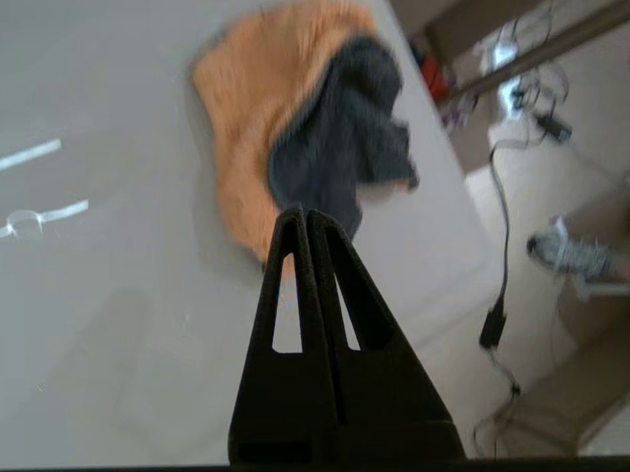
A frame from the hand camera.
In camera coordinates, the spot at pixel (91, 441) has a depth of 21 cm.
The spot at pixel (270, 36) sits 22 cm from the camera.
The camera sees the spot at pixel (223, 202) at a depth of 22 cm.
